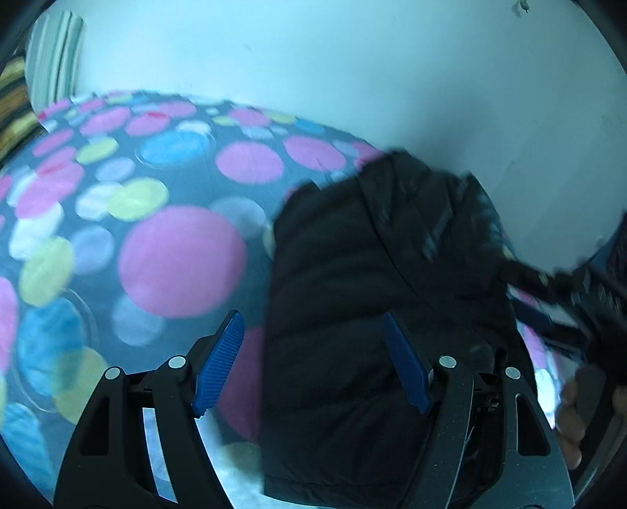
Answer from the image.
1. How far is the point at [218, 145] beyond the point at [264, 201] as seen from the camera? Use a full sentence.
The depth gap between the point at [264, 201] and the farther point at [218, 145] is 0.063 meters.
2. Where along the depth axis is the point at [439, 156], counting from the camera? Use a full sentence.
The camera's distance to the point at [439, 156] comes out to 0.762 meters.
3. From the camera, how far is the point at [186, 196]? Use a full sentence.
In camera coordinates, the point at [186, 196] has a depth of 0.325 meters.
